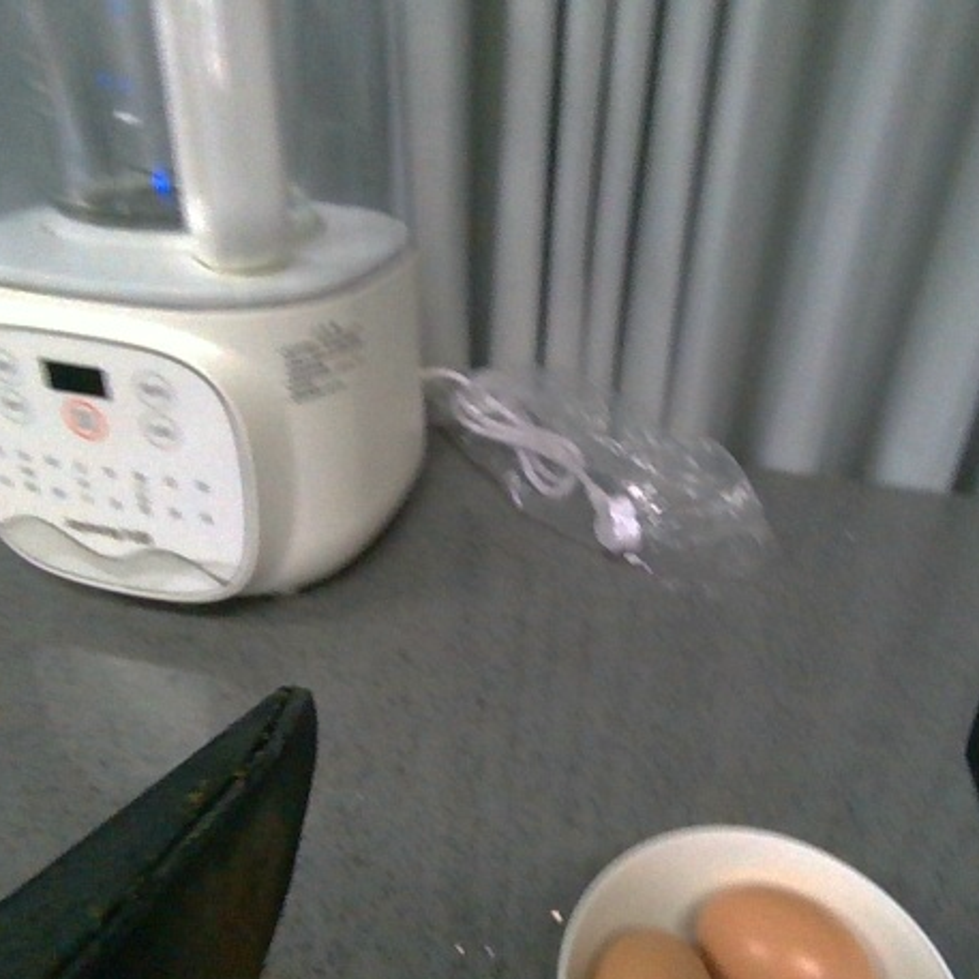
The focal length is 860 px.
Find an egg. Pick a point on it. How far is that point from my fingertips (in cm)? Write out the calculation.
Where the fingertips would meet: pixel (627, 716), depth: about 10.0 cm
Egg: pixel (785, 958), depth: about 25.9 cm
Forward = object depth - fingertip depth = 25.9 - 10.0 = 15.9 cm
Right of the fingertips: about 6.1 cm
Down from the fingertips: about 11.0 cm
Straight-line distance = sqrt(forward^2 + right^2 + down^2) = sqrt(15.9^2 + 6.1^2 + 11.0^2) = 20.3 cm
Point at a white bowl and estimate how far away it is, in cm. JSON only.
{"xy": [656, 887], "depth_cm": 28.1}
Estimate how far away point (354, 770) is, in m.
0.365
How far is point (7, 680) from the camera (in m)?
0.396
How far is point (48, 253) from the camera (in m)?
0.382
